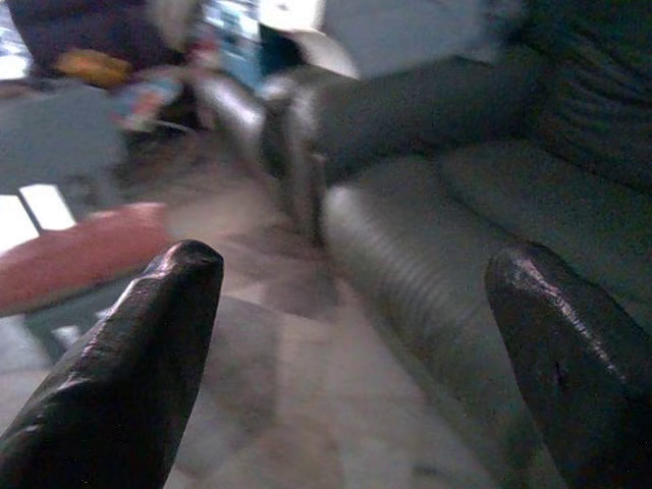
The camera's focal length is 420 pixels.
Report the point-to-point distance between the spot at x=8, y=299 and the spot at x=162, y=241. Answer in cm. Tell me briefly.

Best guess: 32.6 centimetres.

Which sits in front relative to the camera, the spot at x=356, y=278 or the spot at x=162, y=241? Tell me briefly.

Should be the spot at x=356, y=278.

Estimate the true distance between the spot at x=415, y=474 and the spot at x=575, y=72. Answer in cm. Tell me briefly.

Best guess: 87.3 centimetres.

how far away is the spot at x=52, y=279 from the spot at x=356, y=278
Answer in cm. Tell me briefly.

Best guess: 65.7 centimetres.

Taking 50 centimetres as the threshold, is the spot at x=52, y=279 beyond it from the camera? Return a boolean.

true

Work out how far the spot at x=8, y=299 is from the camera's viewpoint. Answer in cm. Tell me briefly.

87.0 centimetres or so.

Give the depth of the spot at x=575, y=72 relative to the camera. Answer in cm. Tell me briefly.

It's about 85.7 centimetres away.

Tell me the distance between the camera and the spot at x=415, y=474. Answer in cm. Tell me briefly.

That's 81.3 centimetres.

